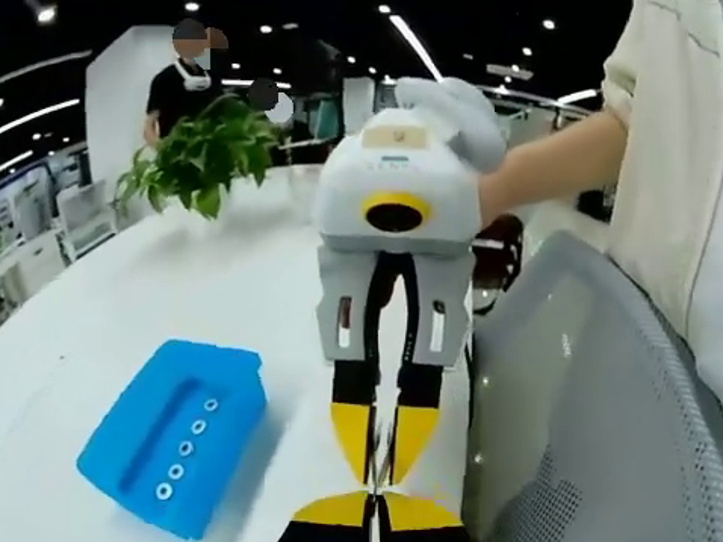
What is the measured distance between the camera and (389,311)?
1.345ft

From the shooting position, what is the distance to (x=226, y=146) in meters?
0.60

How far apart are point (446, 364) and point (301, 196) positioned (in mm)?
622

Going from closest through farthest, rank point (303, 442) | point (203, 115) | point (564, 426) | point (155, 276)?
point (564, 426) → point (303, 442) → point (155, 276) → point (203, 115)

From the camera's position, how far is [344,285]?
0.17m

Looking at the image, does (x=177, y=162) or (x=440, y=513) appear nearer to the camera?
(x=440, y=513)

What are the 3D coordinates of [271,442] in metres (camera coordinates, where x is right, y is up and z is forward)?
(-0.079, -0.142, 0.234)

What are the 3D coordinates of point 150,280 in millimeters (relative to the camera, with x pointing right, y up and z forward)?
(-420, 3, 538)

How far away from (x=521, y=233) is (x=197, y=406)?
3.784ft

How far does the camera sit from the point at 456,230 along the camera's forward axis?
0.14 m

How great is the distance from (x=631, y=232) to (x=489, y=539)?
261mm

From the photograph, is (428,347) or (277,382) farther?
(277,382)

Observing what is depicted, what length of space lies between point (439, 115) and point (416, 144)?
0.81 inches

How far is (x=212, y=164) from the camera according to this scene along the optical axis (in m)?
0.60

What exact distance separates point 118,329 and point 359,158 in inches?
19.46

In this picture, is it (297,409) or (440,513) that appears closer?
(440,513)

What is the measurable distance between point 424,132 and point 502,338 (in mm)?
267

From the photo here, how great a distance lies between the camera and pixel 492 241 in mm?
1133

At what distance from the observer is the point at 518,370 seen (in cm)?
27.5

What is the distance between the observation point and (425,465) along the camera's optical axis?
0.693 ft

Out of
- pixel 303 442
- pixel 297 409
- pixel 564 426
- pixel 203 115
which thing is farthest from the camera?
pixel 203 115

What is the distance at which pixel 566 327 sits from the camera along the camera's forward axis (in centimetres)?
24.0

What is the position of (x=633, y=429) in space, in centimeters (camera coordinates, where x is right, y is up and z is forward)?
(17.6, -9.0, 13.0)
